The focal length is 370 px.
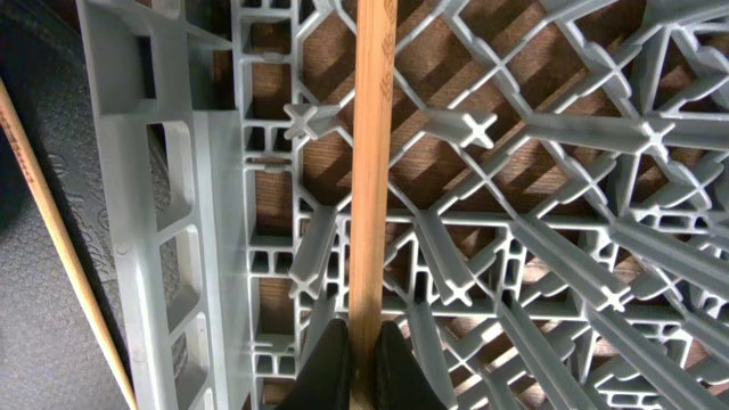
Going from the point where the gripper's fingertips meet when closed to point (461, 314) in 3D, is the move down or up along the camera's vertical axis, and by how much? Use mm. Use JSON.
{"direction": "down", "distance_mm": 28}

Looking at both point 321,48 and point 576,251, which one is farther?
point 321,48

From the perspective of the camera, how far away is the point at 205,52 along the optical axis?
16.8cm

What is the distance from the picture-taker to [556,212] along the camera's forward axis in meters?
0.202

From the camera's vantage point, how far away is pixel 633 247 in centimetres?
17.9

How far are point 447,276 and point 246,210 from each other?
0.371 feet

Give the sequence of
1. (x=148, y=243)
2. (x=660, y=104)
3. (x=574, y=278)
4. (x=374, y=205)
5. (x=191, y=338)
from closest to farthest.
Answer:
(x=374, y=205) < (x=148, y=243) < (x=574, y=278) < (x=191, y=338) < (x=660, y=104)

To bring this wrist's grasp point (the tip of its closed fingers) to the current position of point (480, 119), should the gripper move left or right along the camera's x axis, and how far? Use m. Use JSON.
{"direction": "right", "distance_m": 0.036}

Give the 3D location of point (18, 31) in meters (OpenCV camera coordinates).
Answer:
(-0.178, -0.090, 0.191)

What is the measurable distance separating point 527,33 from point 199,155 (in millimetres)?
158

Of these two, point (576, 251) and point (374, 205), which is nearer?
point (374, 205)

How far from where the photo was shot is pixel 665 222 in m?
0.197

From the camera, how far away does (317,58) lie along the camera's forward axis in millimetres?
185

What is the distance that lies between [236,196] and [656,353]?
215mm

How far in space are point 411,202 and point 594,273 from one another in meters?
0.095

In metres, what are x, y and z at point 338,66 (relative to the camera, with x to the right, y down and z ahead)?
(-0.011, -0.069, 0.186)

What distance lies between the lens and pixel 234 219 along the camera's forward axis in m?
0.181

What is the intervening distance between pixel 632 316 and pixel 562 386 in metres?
0.093

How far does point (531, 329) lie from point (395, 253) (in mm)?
78

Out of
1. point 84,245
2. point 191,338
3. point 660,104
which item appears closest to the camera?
point 191,338

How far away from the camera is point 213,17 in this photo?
17.7cm

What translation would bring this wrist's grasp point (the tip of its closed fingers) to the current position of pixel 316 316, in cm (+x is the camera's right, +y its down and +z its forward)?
(-2.3, 2.4, 9.9)

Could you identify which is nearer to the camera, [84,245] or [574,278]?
[574,278]

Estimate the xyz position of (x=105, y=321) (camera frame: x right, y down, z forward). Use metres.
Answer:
(-0.164, 0.076, 0.235)

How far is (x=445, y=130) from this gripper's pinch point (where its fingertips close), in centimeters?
7.4

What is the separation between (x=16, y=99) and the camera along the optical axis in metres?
0.200

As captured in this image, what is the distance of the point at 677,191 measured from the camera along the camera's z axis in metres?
0.187
